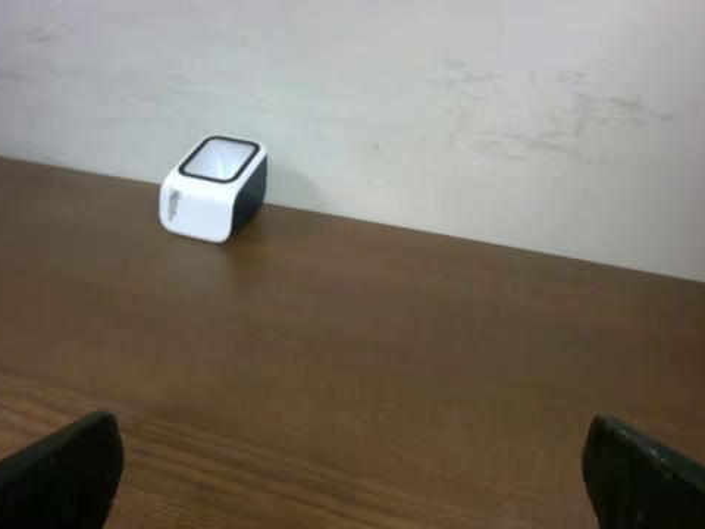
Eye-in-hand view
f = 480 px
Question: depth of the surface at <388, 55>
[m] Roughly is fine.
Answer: About 0.55 m

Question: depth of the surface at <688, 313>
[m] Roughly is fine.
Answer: About 0.52 m

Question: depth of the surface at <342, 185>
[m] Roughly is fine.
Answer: About 0.63 m

